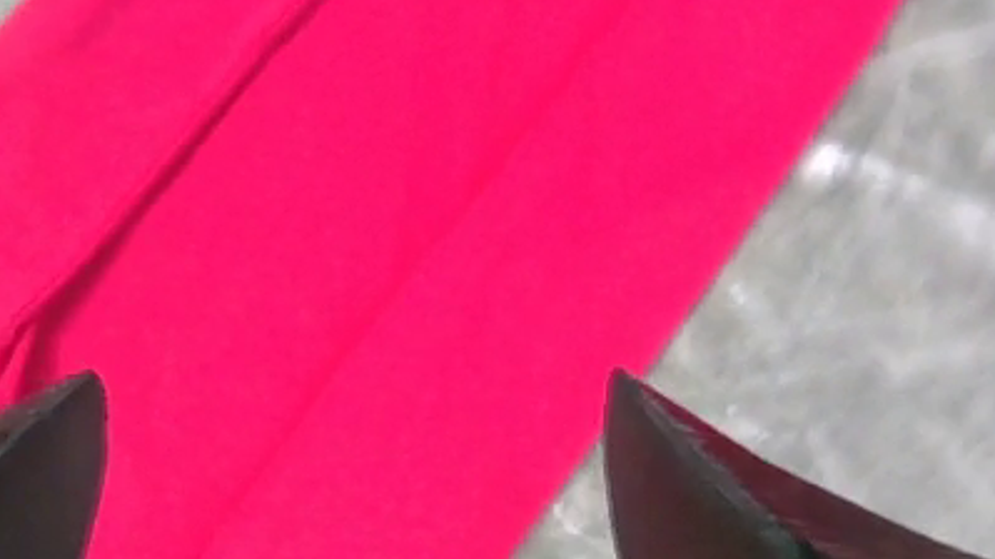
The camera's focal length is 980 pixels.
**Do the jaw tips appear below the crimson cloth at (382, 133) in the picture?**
Yes.

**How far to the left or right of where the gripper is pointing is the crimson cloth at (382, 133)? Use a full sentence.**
In the left-right direction, the crimson cloth at (382, 133) is displaced from the claw by 3 mm right.

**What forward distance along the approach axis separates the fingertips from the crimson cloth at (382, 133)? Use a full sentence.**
The fingertips would come level with the crimson cloth at (382, 133) after a forward move of 182 mm.

